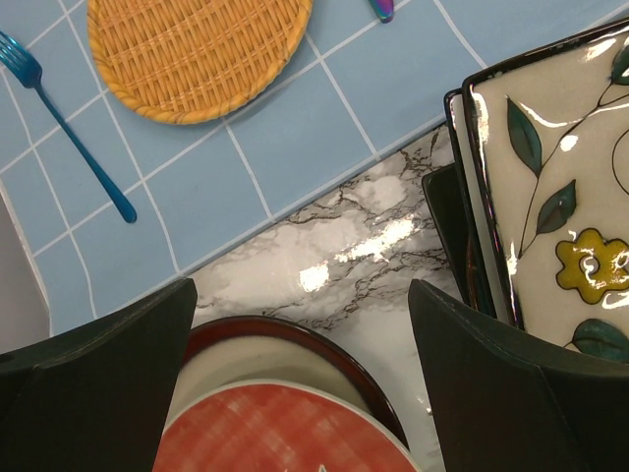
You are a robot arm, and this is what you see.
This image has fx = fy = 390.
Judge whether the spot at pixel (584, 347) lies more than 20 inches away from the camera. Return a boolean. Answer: false
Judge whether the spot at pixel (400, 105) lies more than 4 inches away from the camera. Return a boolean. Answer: true
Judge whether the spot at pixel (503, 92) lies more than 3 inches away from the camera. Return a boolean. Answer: true
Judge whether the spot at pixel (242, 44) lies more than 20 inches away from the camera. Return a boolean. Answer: false
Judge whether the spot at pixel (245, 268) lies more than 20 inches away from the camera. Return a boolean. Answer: false
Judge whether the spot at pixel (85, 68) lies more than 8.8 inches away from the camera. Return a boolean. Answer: true
